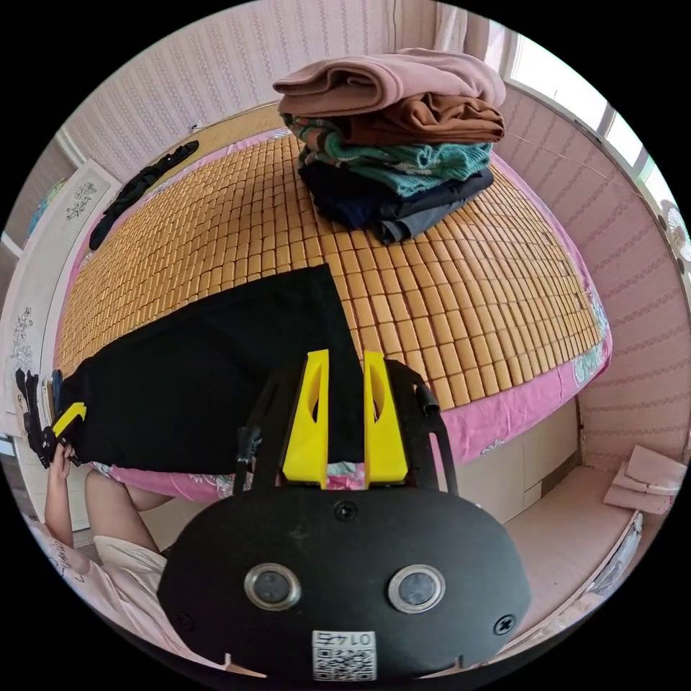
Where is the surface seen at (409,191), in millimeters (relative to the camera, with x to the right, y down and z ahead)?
(93, -235, 230)

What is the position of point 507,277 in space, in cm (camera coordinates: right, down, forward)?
(27.0, -12.5, 25.9)

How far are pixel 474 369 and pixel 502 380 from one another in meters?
0.049

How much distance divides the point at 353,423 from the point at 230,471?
180 mm

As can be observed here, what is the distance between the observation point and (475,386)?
227mm

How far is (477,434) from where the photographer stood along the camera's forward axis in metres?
0.220

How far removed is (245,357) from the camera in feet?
0.782

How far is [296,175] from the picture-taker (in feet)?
1.092

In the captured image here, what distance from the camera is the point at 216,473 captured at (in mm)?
218

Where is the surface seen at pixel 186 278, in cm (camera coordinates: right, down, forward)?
(-29.4, -13.6, 28.8)

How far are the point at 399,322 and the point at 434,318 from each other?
0.159 ft

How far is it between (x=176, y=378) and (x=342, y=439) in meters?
0.256

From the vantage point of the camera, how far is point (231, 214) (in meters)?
0.314

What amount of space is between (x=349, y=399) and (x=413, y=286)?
17.3cm

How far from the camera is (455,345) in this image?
24.1cm

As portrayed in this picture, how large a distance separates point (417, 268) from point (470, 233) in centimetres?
14.5

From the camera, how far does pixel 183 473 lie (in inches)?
8.68

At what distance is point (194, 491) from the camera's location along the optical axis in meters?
0.226
